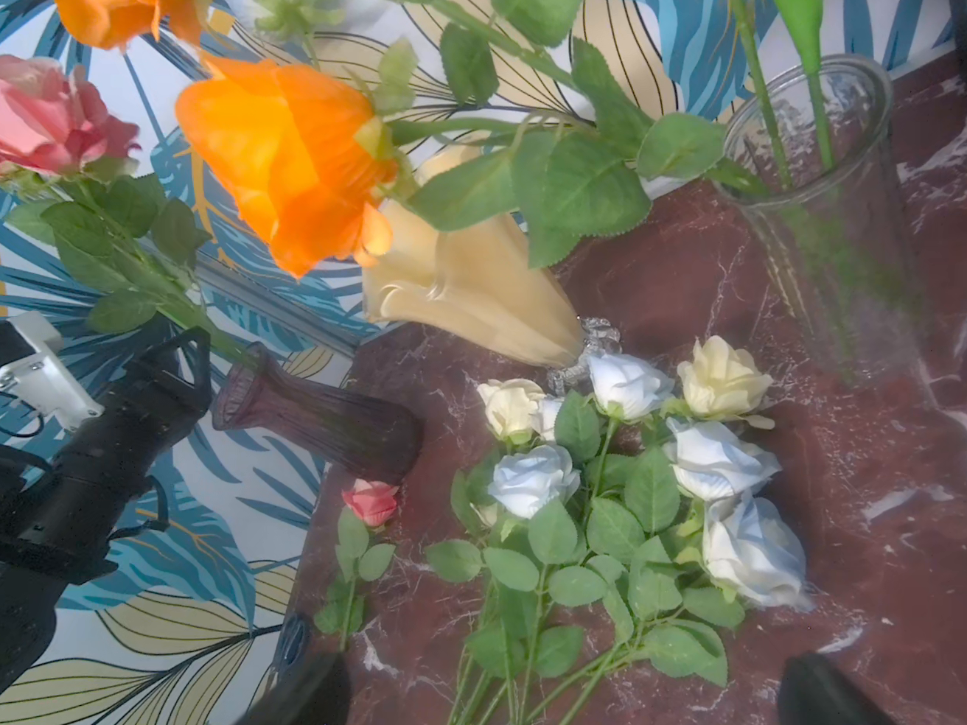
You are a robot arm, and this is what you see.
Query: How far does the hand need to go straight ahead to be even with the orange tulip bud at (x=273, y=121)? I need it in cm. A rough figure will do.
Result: 10 centimetres.
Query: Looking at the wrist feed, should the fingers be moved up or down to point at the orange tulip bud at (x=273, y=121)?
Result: Up.
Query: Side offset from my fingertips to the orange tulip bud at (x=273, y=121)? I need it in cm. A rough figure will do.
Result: Left: 9 centimetres.
